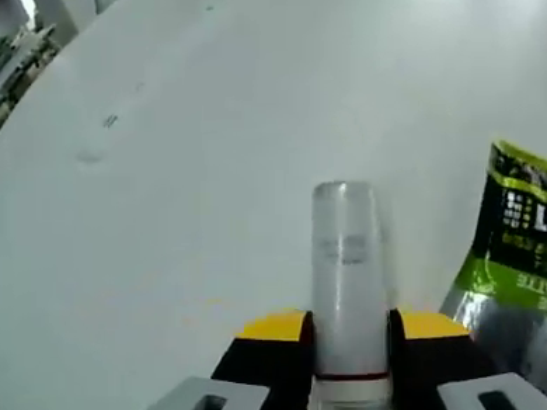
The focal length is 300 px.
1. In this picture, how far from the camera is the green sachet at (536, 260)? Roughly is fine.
4 inches
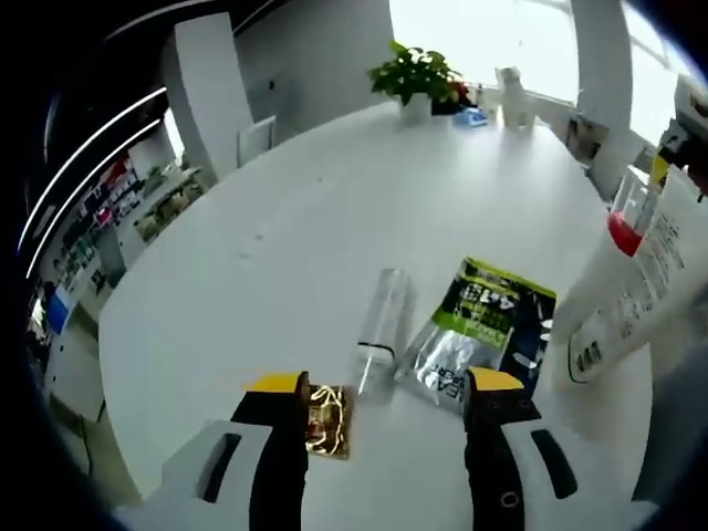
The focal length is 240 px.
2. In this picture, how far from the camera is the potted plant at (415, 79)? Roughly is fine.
26 inches
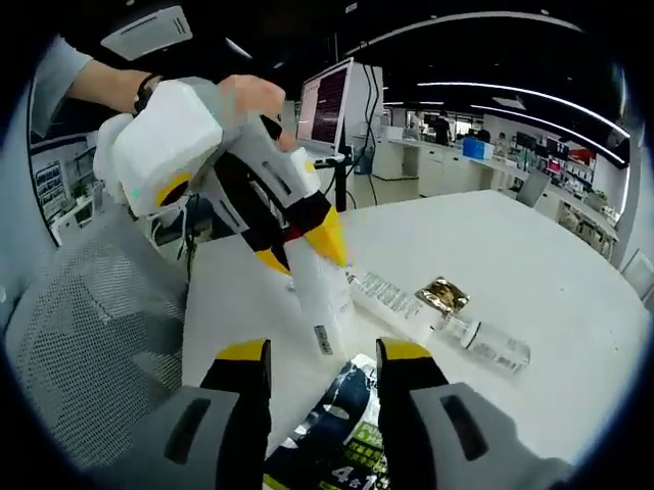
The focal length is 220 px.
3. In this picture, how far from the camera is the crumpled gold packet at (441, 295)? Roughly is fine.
10 inches
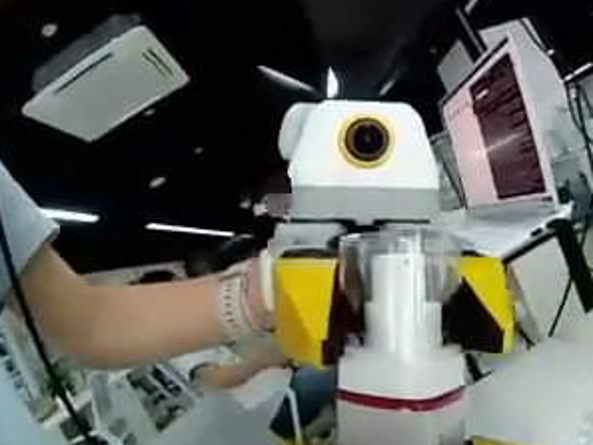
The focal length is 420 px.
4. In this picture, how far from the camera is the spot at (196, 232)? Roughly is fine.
213 inches
